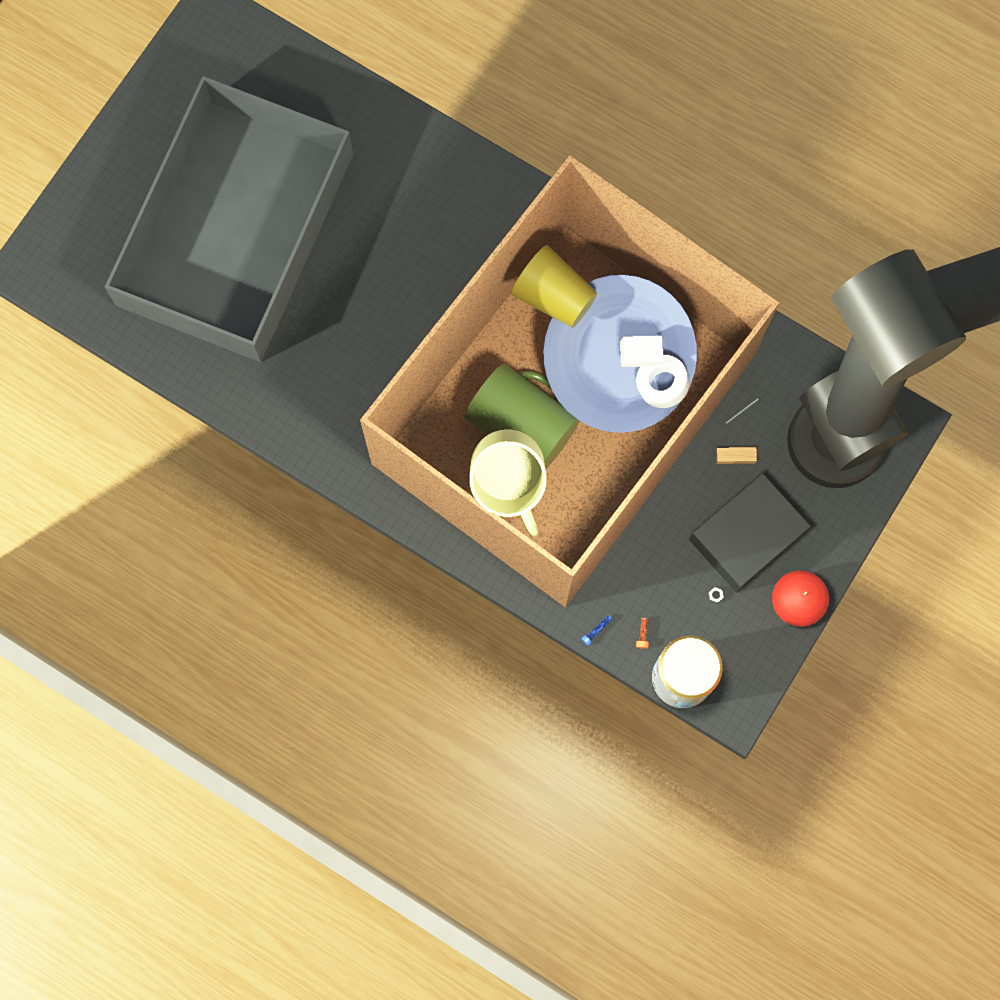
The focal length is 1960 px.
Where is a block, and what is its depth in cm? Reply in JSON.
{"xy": [641, 351], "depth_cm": 230.1}
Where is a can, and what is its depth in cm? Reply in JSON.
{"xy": [687, 671], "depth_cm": 227.4}
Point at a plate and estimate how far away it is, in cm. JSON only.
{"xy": [597, 354], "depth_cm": 238.3}
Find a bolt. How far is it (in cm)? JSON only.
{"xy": [596, 631], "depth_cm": 238.6}
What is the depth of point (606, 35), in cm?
325.0
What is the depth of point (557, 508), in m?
2.42
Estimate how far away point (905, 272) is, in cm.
184.2
